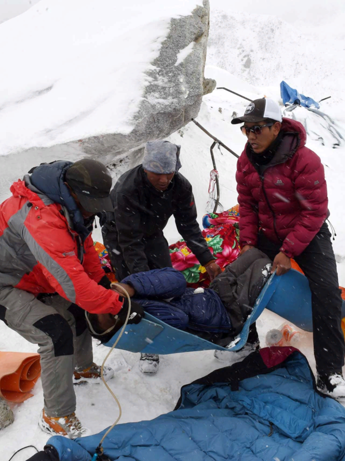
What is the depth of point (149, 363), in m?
3.02
